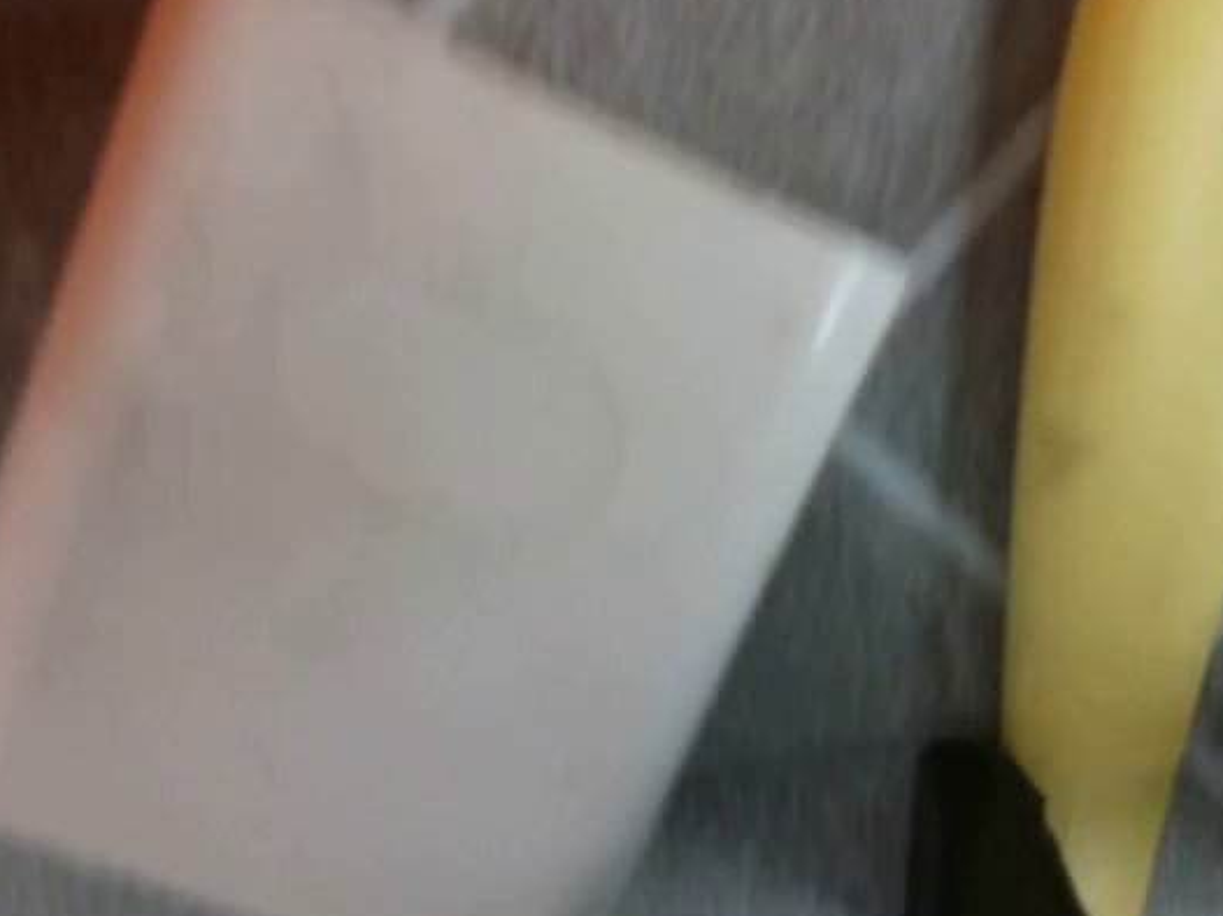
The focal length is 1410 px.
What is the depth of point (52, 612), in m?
0.080
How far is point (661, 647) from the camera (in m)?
0.085
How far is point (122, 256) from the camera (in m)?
0.076
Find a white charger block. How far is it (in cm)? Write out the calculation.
Location: (435, 403)
Edges: (181, 892), (550, 97)
Size in the image = √((550 − 181)² + (892 − 97)²) = 876 px
Physical size ≈ 5.1 cm
Depth = focal length × physical size / size in the image = 1410 × 5.1 / 876 = 8.2 cm
